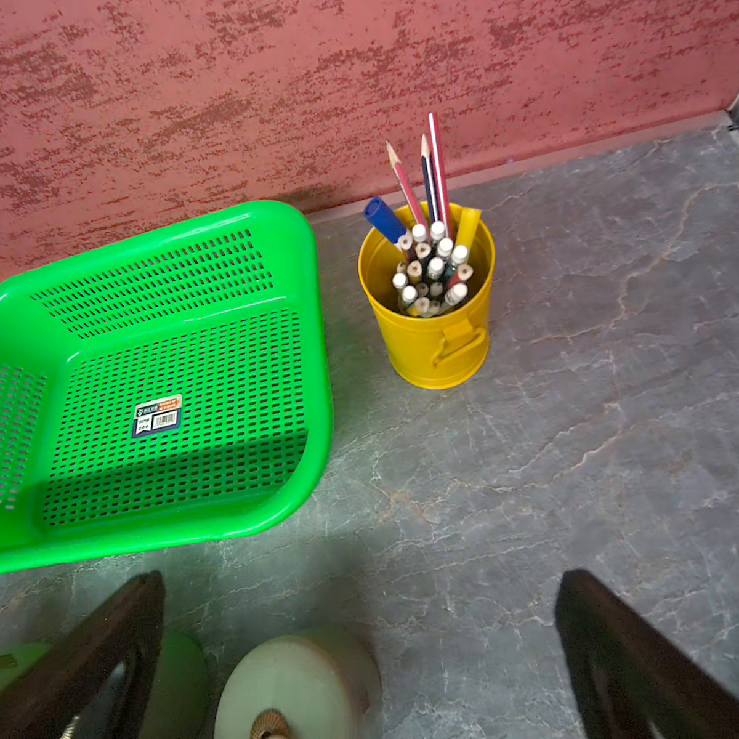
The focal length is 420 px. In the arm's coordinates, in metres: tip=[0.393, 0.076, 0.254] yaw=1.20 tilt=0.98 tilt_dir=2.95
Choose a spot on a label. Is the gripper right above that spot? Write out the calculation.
Label: at (158, 417)
Spot straight below the gripper: (441, 602)
Offset right in the picture ≈ -0.268 m
Offset up in the picture ≈ 0.151 m
Picture right, in the arm's axes = (cos(yaw), sin(yaw)) = (cos(1.20), sin(1.20)) = (0.362, 0.932)
Picture up, in the arm's axes = (-sin(yaw), cos(yaw)) = (-0.932, 0.362)
Move = offset right × picture right + offset up × picture up = -0.268 × (0.362, 0.932) + 0.151 × (-0.932, 0.362) = (-0.238, -0.195) m
Target = tip + move = (0.393, 0.076) + (-0.238, -0.195) = (0.155, -0.119) m
Distance to move = √((-0.238)² + (-0.195)²) = 0.308 m
Lined up (within 0.02 m)? 0.308 ≥ 0.02, so no
